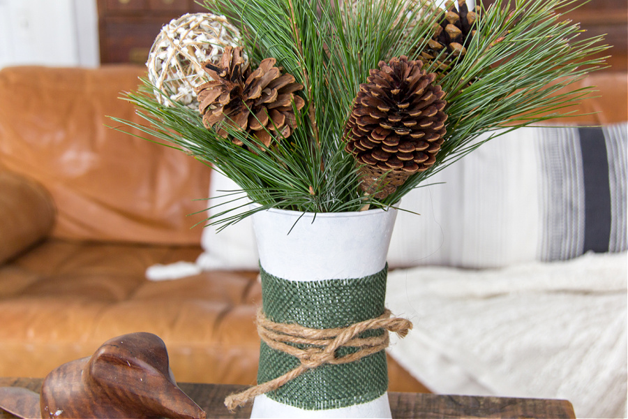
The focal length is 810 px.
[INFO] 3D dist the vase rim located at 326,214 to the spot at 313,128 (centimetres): 6
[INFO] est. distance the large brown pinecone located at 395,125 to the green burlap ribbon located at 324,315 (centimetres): 17
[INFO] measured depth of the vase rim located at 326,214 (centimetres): 61
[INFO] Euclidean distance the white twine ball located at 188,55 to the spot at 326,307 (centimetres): 22
